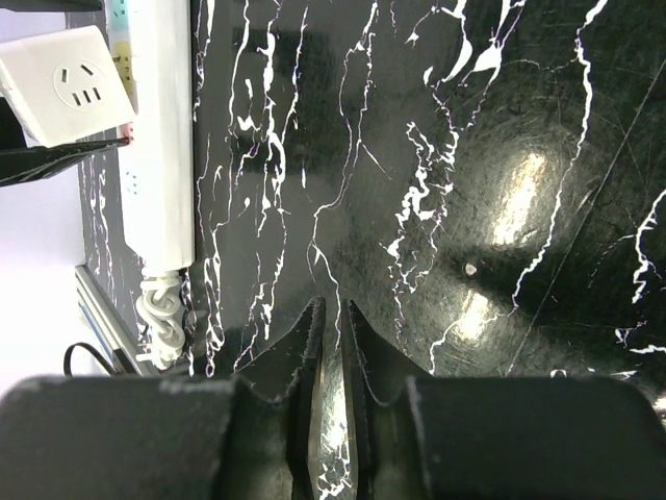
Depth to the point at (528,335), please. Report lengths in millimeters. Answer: 144 mm
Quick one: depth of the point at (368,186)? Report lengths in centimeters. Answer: 18.5 cm
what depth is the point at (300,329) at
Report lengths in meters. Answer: 0.116 m
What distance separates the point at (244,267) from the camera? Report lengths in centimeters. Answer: 27.7 cm
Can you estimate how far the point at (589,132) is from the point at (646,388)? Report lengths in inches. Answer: 4.3 in
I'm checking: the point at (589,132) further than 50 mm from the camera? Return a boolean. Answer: true
